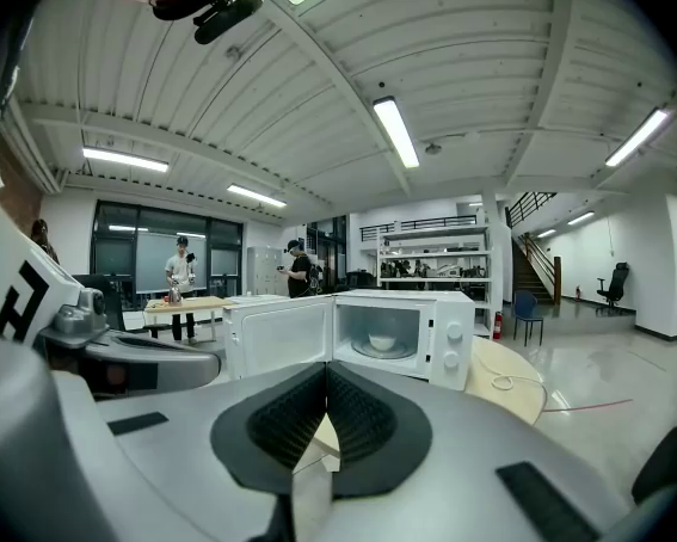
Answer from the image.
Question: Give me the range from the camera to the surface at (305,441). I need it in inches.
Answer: About 2.9in.

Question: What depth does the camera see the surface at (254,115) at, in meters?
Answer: It's about 1.559m away.

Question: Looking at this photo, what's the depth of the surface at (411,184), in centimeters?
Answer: About 329.4cm from the camera.

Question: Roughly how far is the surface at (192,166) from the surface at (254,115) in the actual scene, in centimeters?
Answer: About 159.5cm apart.

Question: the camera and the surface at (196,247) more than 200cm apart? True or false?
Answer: true

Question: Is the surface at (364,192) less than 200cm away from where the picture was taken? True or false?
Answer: false

